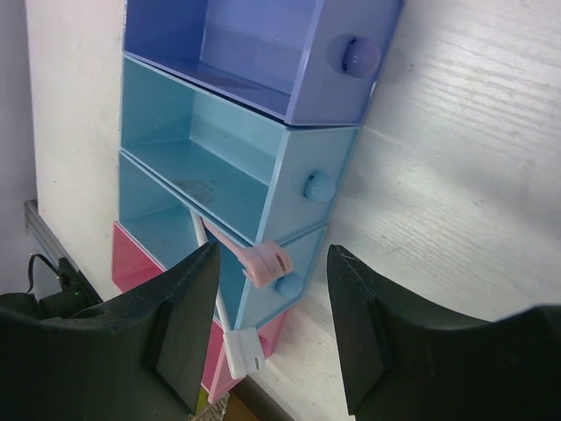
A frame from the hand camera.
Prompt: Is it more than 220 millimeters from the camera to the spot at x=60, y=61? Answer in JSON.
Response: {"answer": true}

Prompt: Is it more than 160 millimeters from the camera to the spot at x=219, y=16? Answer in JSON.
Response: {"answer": true}

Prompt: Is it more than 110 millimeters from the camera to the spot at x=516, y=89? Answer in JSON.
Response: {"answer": true}

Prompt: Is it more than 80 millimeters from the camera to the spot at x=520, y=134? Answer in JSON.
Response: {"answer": true}

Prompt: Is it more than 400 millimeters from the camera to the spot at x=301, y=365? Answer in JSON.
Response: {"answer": false}

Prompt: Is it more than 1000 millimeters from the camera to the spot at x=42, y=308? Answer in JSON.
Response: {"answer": false}

